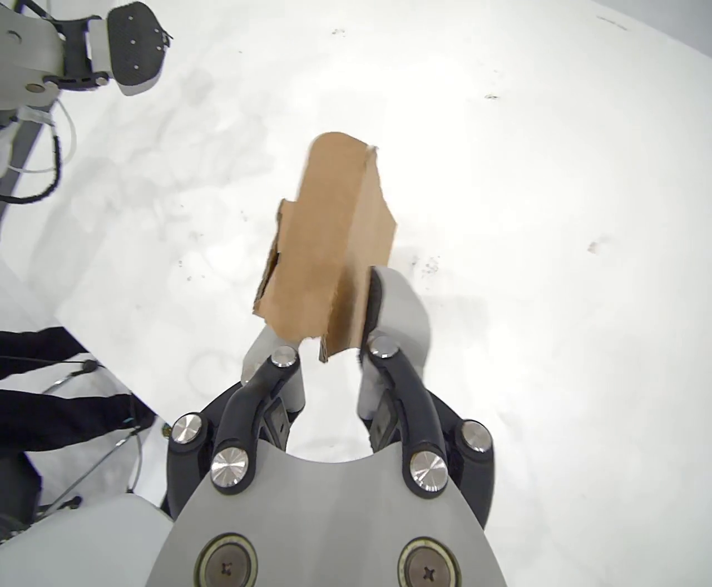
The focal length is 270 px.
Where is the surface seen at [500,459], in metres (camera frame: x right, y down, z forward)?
(0.138, 0.146, 0.213)

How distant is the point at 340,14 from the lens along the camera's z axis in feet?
0.882

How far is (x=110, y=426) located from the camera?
2.544ft

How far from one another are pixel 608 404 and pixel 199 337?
0.382 meters

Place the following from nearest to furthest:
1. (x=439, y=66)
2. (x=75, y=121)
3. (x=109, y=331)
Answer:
(x=439, y=66), (x=109, y=331), (x=75, y=121)

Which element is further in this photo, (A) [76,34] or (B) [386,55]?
(B) [386,55]

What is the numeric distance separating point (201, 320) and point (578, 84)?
43.5 centimetres

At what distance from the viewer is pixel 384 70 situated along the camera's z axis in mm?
256

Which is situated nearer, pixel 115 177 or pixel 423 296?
pixel 423 296

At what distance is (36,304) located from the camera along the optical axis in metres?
0.340

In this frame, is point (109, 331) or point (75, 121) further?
point (75, 121)

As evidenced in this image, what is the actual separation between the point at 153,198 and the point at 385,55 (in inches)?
11.76

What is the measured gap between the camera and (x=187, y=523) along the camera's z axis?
0.052m

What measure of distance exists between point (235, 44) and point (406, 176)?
261 millimetres

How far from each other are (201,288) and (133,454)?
1060 millimetres

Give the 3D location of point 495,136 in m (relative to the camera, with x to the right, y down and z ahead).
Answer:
(0.144, -0.137, 0.230)

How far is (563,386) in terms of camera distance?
206mm

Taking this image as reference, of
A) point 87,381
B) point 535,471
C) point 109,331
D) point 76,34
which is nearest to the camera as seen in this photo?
point 76,34

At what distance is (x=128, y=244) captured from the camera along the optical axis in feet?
1.017

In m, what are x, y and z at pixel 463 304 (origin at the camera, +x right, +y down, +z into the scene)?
(0.109, 0.016, 0.228)

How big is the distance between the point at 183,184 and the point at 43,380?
4.200ft

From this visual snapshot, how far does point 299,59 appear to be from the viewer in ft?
0.906

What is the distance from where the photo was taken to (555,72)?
22.0 centimetres
